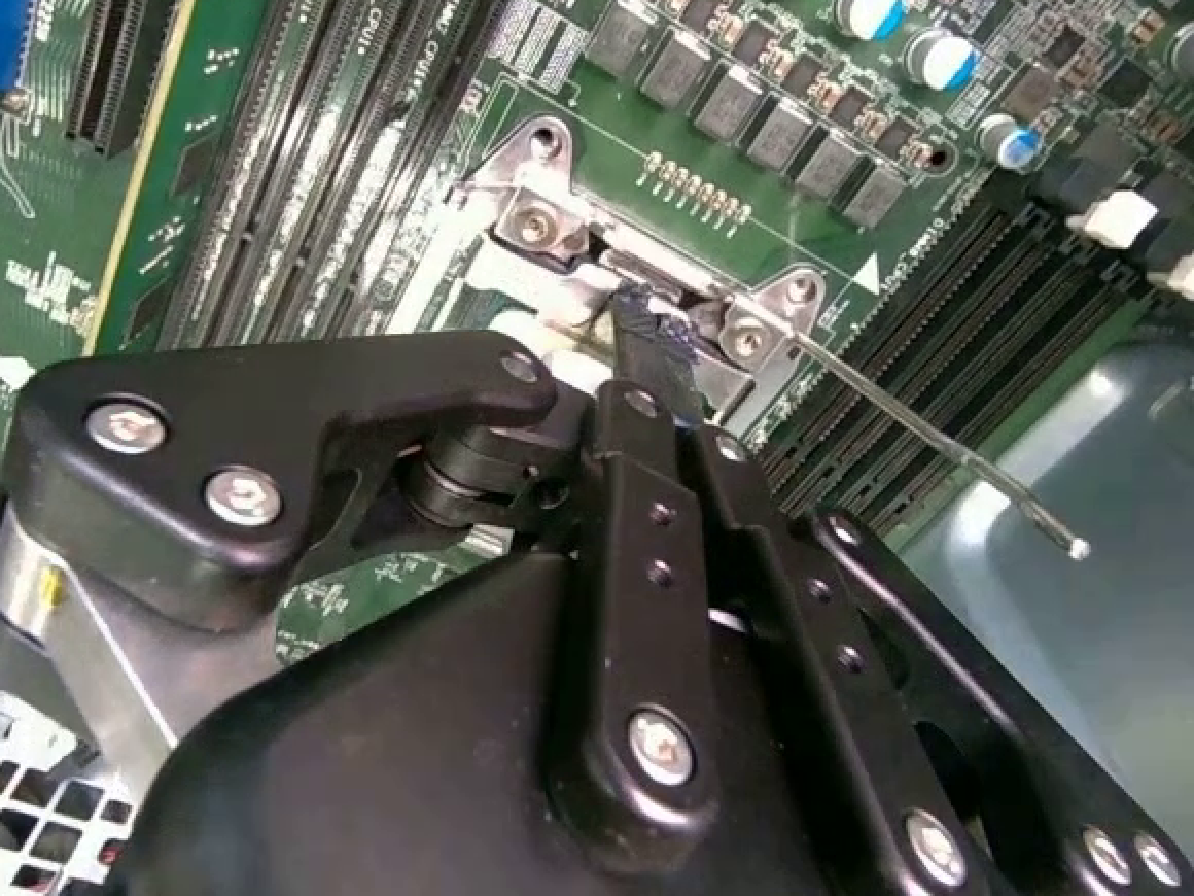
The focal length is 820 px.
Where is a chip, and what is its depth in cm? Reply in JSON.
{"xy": [680, 64], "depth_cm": 12.9}
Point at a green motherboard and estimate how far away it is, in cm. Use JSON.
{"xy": [204, 130], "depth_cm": 12.7}
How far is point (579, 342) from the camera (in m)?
0.156
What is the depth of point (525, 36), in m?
0.132
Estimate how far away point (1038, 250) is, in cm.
14.7
